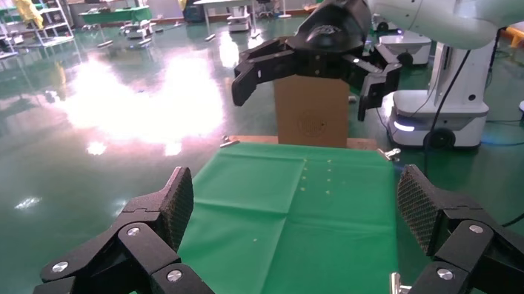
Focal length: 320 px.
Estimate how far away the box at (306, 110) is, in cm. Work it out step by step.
Actual span ≈ 36.1 cm
Edges: (275, 108), (348, 113)
Span in the image = √((348 − 275)² + (113 − 108)²) = 73 px
Distance from the camera = focal length × actual span / span in the image = 320 × 36.1 / 73 = 158.2 cm
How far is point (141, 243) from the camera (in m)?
0.10
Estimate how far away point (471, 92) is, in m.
1.81
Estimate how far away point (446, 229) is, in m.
0.12
